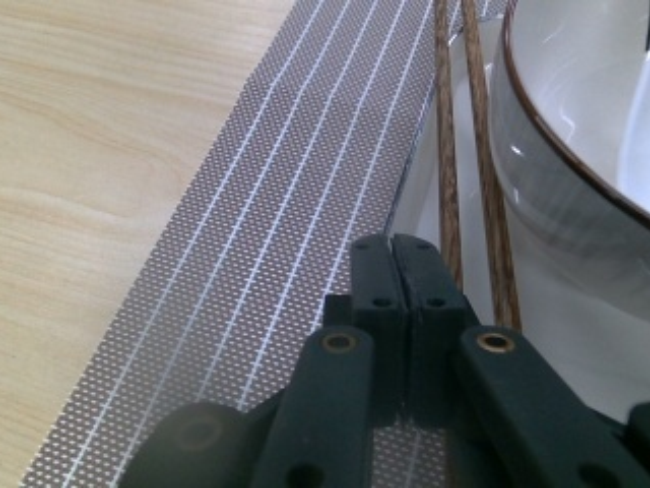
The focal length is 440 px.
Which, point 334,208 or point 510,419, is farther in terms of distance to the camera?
point 334,208

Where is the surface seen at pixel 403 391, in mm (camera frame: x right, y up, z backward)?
(15, -27, -81)

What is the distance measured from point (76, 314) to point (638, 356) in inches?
6.90

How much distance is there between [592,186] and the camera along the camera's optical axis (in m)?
0.076

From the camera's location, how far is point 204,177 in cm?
16.9

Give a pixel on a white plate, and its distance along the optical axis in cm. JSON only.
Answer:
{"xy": [571, 356], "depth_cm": 12.4}

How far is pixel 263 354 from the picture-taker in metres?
0.136

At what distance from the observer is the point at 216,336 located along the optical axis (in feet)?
0.459

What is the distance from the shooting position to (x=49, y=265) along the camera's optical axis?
159 millimetres

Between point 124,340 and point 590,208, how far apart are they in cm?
13.4

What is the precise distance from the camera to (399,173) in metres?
0.161

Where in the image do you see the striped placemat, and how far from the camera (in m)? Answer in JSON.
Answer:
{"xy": [256, 265], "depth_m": 0.150}

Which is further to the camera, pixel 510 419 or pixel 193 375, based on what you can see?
pixel 193 375

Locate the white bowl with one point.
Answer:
[622,194]

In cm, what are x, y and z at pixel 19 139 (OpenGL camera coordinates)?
(-12.6, 4.3, -18.9)

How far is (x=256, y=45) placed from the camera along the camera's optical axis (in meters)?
0.202

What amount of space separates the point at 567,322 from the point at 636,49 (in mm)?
79

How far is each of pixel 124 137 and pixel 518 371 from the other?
17.4cm

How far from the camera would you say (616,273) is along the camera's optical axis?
0.085 metres

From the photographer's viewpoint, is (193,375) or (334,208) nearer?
(193,375)
